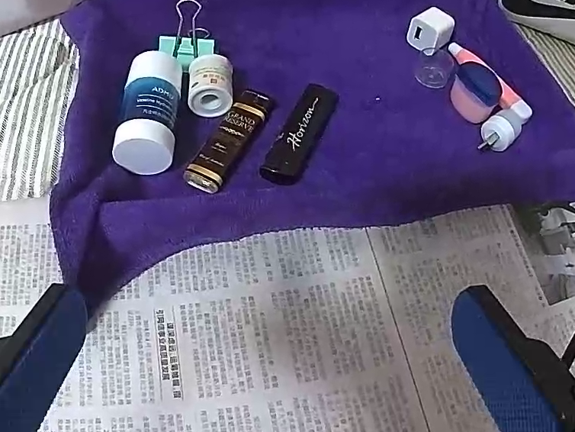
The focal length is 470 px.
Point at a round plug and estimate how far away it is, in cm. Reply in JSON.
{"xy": [499, 133], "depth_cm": 28.5}
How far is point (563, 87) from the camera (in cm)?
35.3
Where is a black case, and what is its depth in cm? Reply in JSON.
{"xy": [299, 133], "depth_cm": 28.6}
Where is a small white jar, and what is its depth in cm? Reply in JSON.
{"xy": [210, 84], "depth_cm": 28.8}
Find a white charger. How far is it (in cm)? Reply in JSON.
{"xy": [432, 30], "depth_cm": 34.0}
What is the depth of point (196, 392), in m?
0.20
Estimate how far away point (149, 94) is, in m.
0.27
